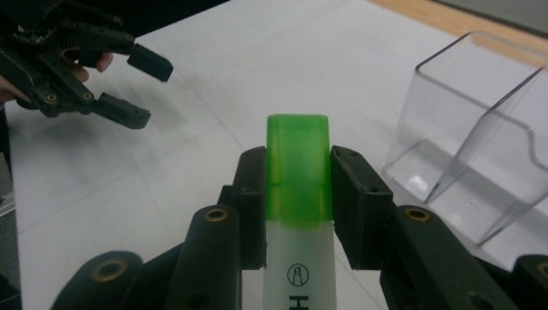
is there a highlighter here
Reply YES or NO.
YES.
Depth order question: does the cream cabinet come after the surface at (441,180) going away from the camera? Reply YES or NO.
Can't see any cream cabinet.
